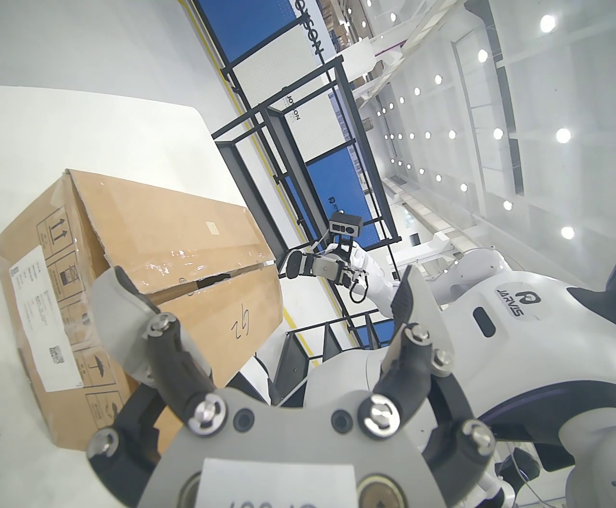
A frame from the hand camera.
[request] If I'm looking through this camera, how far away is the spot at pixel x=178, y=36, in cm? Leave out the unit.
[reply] 194.5
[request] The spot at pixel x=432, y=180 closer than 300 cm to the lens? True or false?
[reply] False.
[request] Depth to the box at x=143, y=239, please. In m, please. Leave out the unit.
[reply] 0.205
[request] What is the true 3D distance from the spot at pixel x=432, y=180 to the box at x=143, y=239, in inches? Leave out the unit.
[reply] 281.1
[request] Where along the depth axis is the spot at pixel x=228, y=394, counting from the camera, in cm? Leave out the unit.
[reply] 6.1
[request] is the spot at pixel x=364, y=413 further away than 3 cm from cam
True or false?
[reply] True.
